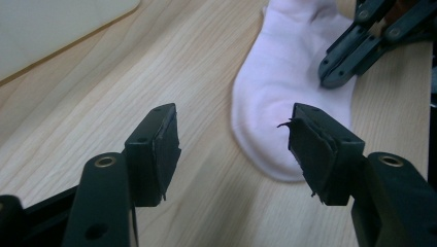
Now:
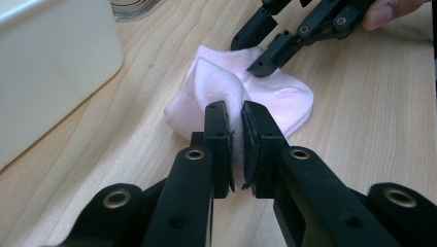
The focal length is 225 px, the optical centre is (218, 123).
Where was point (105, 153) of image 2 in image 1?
[118, 67]
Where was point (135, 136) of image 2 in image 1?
[146, 57]
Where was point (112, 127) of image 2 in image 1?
[127, 48]
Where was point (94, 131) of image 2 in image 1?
[110, 50]
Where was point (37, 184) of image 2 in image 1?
[57, 82]
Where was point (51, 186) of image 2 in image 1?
[68, 85]
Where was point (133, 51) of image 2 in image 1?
out of view
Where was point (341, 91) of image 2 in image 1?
hidden
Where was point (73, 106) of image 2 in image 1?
[94, 27]
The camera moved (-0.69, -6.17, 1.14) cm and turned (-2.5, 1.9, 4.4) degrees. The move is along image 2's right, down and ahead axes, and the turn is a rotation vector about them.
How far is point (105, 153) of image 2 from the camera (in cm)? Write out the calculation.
Same point in image 1: (118, 67)
Lens distortion: small
Corrected for the turn = (118, 67) rotated by (2.5, -1.9, -4.4) degrees = (103, 64)
Shift in y = 64 - 153 = -89 px
Pixels from centre = 64 - 123 = -59 px
Depth = (focal length * move down - pixels from centre * move ahead) / shift = (225 * (-6.17) - (-59) * 1.14) / (-89) = (-1388.25 - (-67.26)) / (-89) = -1320.99 / (-89) = 14.8 cm
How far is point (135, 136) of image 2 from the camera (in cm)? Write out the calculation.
Same point in image 1: (146, 57)
Lens distortion: small
Corrected for the turn = (146, 57) rotated by (2.5, -1.9, -4.4) degrees = (131, 52)
Shift in y = 52 - 136 = -84 px
Pixels from centre = 52 - 123 = -71 px
Depth = (focal length * move down - pixels from centre * move ahead) / shift = (225 * (-6.17) - (-71) * 1.14) / (-84) = (-1388.25 - (-80.94)) / (-84) = -1307.31 / (-84) = 15.6 cm
